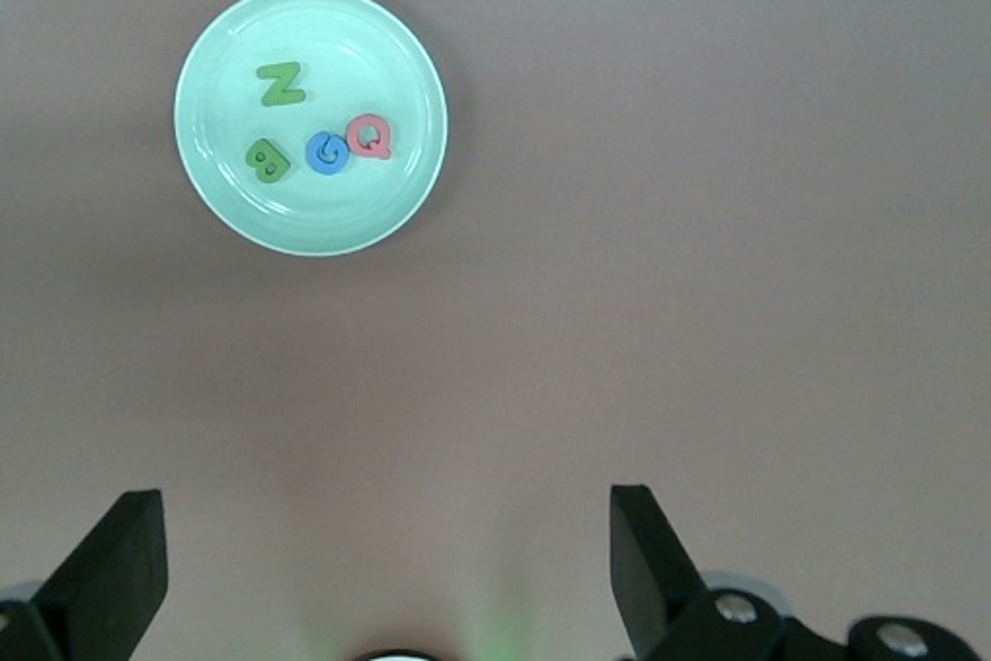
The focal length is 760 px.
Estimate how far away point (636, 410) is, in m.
0.637
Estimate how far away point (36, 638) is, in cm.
10.1
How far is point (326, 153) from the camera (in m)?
0.571
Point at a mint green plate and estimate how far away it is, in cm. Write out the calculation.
Position in the image: (301, 61)
Edge pixels: (213, 22), (409, 218)
Size in pixels = sqrt((409 - 213)^2 + (218 - 22)^2) = 277 px
Physical size ≈ 19.8 cm
Depth = focal length * physical size / size in pixels = 760 * 19.8 / 277 = 54.3 cm
